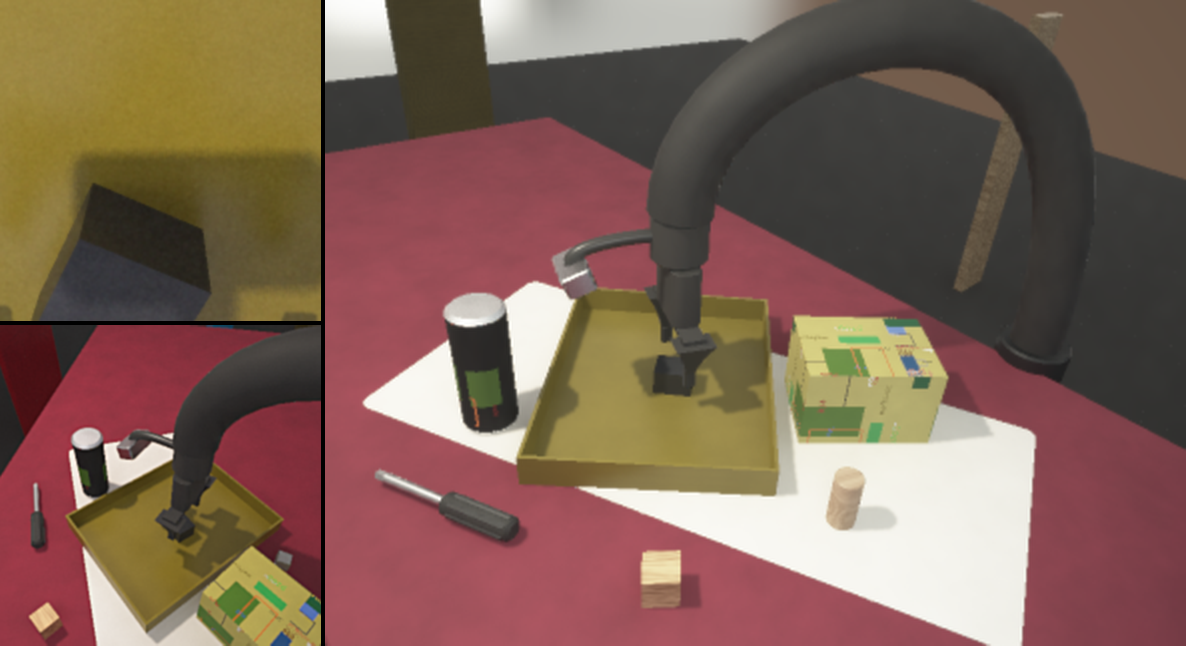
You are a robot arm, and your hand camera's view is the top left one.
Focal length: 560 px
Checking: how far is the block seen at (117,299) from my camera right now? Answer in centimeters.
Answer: roughly 13.2 cm
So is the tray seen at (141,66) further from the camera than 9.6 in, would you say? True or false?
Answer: false
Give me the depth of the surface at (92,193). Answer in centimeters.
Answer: roughly 14.6 cm
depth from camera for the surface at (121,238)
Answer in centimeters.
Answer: roughly 13.4 cm
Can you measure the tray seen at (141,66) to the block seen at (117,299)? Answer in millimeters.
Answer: roughly 56 mm
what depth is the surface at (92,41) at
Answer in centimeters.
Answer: roughly 13.5 cm
